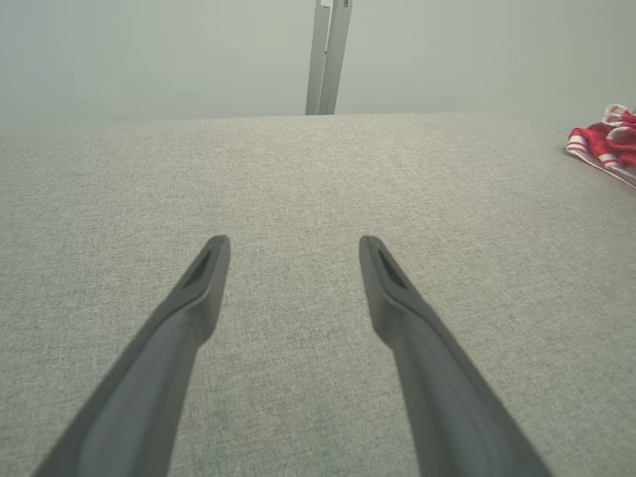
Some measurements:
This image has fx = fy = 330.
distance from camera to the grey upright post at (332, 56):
67.0 centimetres
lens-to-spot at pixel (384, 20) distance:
66.1 centimetres
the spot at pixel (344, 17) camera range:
62.8 centimetres
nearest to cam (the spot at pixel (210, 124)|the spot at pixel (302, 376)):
the spot at pixel (302, 376)
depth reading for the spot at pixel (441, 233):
25.3 centimetres
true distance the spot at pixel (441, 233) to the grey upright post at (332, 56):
56.7 centimetres
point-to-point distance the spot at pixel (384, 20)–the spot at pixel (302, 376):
73.5 centimetres
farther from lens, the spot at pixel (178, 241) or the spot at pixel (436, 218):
the spot at pixel (436, 218)
